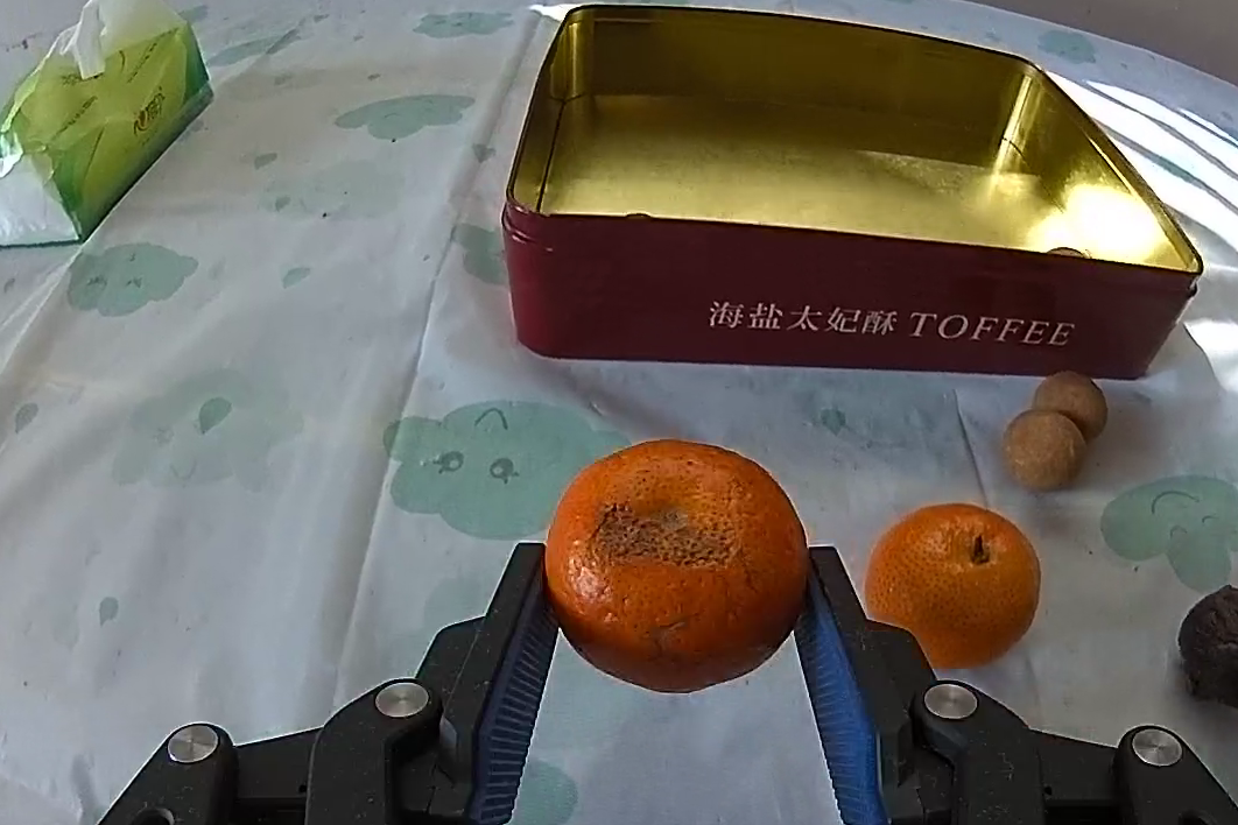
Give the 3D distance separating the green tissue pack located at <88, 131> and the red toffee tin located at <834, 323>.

33.5 centimetres

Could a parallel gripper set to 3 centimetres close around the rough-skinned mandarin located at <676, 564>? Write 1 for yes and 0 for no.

0

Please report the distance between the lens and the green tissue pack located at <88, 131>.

23.5 centimetres

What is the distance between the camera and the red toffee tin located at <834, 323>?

20.8 centimetres

